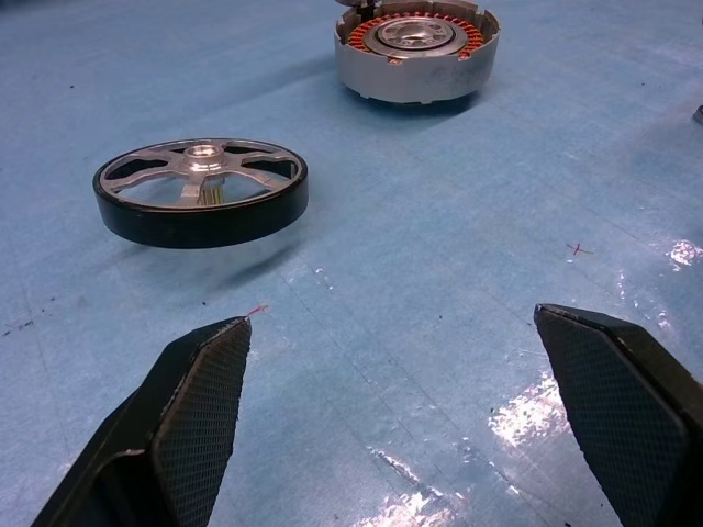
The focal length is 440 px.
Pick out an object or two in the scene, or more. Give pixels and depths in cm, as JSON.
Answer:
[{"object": "rotor", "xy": [199, 190], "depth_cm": 17.8}]

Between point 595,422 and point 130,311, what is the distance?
16.9cm

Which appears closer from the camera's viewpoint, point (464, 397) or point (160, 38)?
point (464, 397)

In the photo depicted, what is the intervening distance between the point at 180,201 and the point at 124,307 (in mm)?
51

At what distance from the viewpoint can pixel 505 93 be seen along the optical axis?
10.79 inches

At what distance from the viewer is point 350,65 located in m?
0.25

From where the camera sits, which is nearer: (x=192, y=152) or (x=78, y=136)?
(x=192, y=152)

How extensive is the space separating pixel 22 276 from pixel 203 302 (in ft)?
0.28

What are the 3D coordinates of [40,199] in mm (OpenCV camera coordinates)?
(-158, -35, 216)

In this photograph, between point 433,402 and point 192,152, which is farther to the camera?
point 192,152

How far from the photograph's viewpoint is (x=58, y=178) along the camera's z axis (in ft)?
0.74

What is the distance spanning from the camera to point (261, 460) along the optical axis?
0.14 m

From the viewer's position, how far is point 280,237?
0.20m

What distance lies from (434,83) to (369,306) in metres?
0.15

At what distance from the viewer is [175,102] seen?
273 millimetres

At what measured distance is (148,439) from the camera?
6.0cm

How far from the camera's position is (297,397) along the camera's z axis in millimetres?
151

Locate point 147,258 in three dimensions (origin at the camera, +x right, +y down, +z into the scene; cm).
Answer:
(-9.3, -0.4, 19.5)
